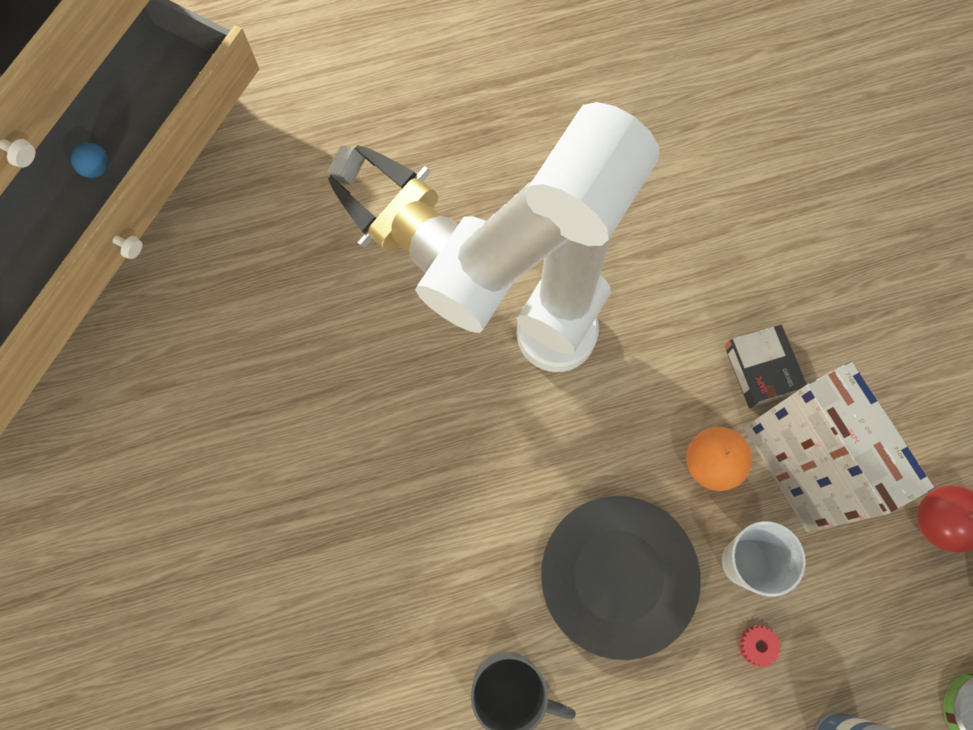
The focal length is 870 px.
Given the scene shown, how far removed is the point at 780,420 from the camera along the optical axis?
39.24 inches

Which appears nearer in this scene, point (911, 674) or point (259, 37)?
point (911, 674)

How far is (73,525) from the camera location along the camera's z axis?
3.542 ft

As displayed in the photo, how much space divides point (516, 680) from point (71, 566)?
0.560m

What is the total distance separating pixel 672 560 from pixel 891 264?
506 mm

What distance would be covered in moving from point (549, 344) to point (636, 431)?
0.173 m

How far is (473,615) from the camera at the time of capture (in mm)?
1052

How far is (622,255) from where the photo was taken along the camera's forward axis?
1.177 m

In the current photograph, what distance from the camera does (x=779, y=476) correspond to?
1.077 metres

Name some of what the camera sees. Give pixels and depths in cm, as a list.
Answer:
- box (765, 366): 110.6 cm
- mug (512, 694): 102.5 cm

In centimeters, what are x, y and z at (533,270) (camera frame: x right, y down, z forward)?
(6.4, -12.7, 117.1)

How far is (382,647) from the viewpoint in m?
1.042

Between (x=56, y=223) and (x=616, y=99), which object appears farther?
(x=616, y=99)

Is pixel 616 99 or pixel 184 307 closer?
pixel 184 307

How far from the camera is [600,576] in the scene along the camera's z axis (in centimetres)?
106.1

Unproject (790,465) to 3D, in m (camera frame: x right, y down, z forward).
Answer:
(0.360, 0.119, 1.029)

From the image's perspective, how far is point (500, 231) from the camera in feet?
2.579

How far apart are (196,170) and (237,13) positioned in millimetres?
258
